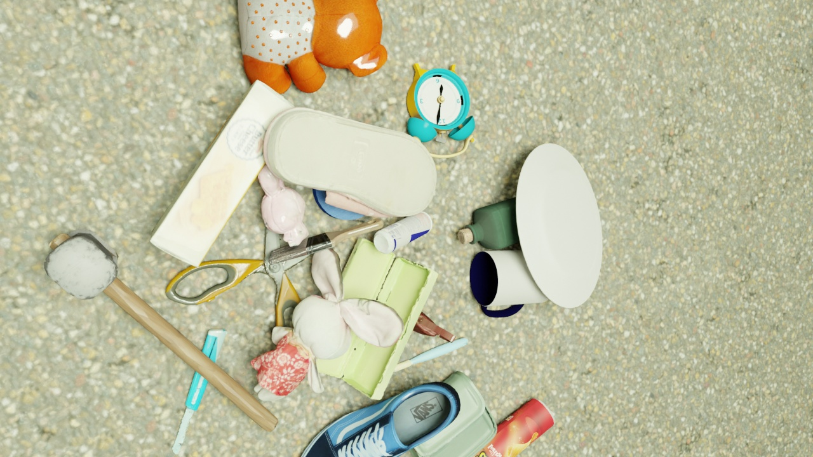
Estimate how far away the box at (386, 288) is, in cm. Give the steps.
Opposite edges: (394, 254), (337, 378)
Actual span ≈ 18.2 cm
Span in the image = sqrt((394 - 337)^2 + (378 - 254)^2) = 136 px
Focal length ≈ 580 px
Distance = focal length * actual span / span in the image = 580 * 18.2 / 136 = 77.6 cm
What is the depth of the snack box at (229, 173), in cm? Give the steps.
Opposite edges: (277, 93), (172, 255)
Actual span ≈ 22.0 cm
Span in the image = sqrt((277 - 172)^2 + (255 - 93)^2) = 193 px
Distance = focal length * actual span / span in the image = 580 * 22.0 / 193 = 66.1 cm
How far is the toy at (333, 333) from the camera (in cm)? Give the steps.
Opposite edges: (364, 299), (263, 400)
Actual span ≈ 17.3 cm
Span in the image = sqrt((364 - 263)^2 + (400 - 299)^2) = 143 px
Distance = focal length * actual span / span in the image = 580 * 17.3 / 143 = 70.2 cm
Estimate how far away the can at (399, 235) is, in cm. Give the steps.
Opposite edges: (375, 246), (431, 218)
Actual span ≈ 8.3 cm
Span in the image = sqrt((431 - 375)^2 + (246 - 218)^2) = 63 px
Distance = focal length * actual span / span in the image = 580 * 8.3 / 63 = 76.4 cm
